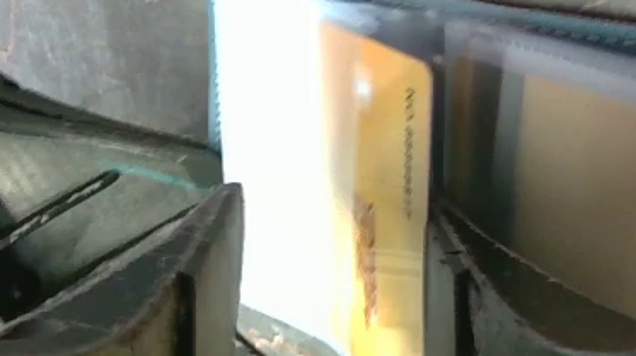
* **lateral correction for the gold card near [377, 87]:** Right by 11 millimetres
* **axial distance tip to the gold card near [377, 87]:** 11 millimetres
